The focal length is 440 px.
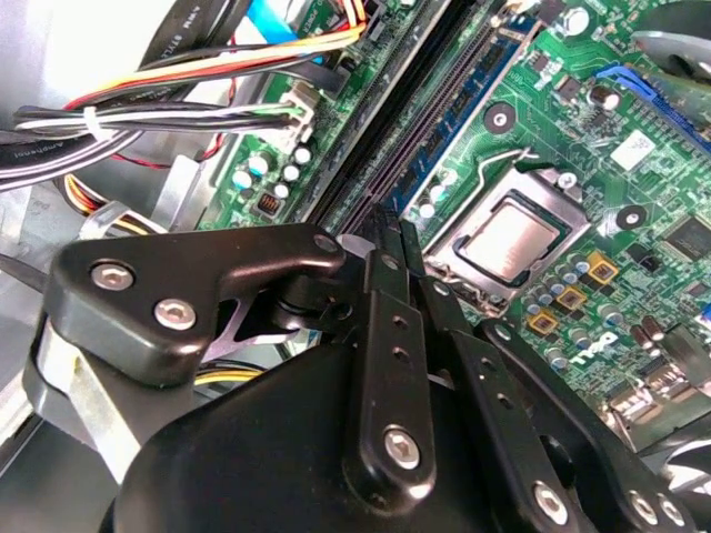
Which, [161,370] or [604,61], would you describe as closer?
[161,370]

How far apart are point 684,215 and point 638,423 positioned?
0.404ft

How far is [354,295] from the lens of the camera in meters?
0.12

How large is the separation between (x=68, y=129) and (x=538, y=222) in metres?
0.17

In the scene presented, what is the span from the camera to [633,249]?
0.642ft

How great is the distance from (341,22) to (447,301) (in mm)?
90

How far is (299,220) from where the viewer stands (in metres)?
0.18

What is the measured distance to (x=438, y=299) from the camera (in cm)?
12.5

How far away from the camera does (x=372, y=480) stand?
0.199 ft

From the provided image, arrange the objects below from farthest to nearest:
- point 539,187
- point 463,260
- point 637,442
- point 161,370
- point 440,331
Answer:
1. point 637,442
2. point 463,260
3. point 539,187
4. point 440,331
5. point 161,370

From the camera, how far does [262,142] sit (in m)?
0.18

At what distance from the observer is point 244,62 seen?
11.8 cm

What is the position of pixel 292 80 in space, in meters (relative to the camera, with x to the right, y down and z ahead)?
(-0.022, -0.066, 0.159)

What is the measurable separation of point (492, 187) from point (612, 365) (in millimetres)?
132

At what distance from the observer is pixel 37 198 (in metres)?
0.18

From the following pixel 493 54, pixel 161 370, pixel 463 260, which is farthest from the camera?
pixel 463 260

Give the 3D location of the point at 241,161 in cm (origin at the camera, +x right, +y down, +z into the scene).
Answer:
(-4.7, -4.2, 18.4)

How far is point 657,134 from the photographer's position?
16.9cm

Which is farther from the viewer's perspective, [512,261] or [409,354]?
[512,261]

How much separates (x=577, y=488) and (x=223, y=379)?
153mm

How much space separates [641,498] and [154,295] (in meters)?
0.10

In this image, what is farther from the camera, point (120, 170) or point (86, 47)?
point (120, 170)

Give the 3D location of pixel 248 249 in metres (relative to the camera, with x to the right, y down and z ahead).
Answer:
(-0.024, -0.003, 0.101)
